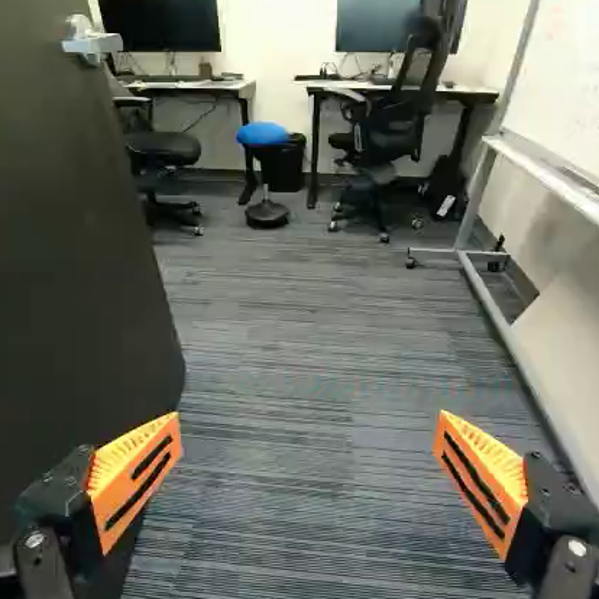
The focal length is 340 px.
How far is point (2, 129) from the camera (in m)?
0.464
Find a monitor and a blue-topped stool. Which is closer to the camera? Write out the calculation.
Monitor: pixel (158, 18), depth: about 229.8 cm
Blue-topped stool: pixel (271, 143), depth: about 206.5 cm
Compare the depths: 206.5 < 229.8
Closer: blue-topped stool
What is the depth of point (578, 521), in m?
0.113
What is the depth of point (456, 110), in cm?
261.3
